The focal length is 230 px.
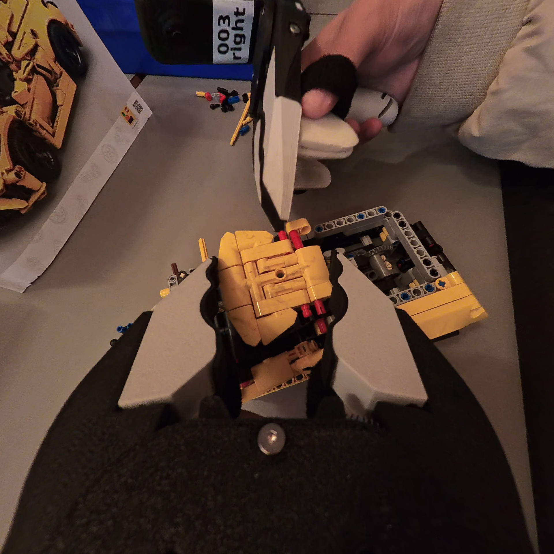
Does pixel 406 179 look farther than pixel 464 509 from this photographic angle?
Yes

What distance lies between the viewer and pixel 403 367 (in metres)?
0.069

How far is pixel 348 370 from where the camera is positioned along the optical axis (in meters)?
0.068

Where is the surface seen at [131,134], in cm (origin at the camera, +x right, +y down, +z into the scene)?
(-18.5, -18.2, 29.7)

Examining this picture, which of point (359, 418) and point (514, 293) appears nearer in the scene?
point (359, 418)

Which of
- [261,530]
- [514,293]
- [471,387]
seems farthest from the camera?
[514,293]

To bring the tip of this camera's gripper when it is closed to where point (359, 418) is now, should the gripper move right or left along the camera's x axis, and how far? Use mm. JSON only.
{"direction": "right", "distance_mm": 24}

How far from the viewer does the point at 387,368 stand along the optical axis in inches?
2.70

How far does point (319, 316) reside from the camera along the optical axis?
0.133m

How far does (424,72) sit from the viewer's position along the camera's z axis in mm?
167

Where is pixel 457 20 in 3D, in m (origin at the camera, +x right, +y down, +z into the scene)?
(0.114, -0.161, 0.147)

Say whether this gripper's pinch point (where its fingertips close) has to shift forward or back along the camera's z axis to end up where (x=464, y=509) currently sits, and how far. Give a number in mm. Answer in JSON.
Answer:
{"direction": "back", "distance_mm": 112}

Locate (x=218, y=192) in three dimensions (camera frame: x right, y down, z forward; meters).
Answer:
(-0.064, -0.092, 0.255)

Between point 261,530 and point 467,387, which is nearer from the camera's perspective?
point 261,530

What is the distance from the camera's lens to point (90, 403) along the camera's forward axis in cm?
5.9

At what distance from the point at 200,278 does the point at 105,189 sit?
25.4cm

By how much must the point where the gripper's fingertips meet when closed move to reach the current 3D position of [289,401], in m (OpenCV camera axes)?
(0.009, 0.106, 0.018)

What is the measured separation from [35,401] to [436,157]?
43.4cm

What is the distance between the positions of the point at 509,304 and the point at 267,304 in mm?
198

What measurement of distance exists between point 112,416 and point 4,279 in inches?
10.06

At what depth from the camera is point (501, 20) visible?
146 mm

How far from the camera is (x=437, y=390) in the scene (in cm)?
6.3

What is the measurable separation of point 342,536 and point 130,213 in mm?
297

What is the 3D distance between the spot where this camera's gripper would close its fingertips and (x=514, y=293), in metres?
0.195

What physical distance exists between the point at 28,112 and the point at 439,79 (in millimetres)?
338

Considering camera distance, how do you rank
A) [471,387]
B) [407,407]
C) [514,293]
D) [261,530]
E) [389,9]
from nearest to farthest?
[261,530] → [407,407] → [389,9] → [471,387] → [514,293]

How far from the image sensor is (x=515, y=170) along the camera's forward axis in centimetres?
22.1
